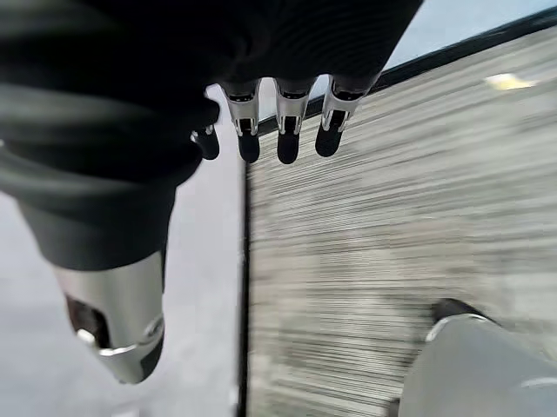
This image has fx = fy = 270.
range to pixel 281,215: 76 cm.
depth of pixel 110,249: 7 cm.
distance from camera to pixel 343,198: 68 cm.
pixel 281,210 distance from lens: 76 cm.
depth at pixel 278,317: 72 cm.
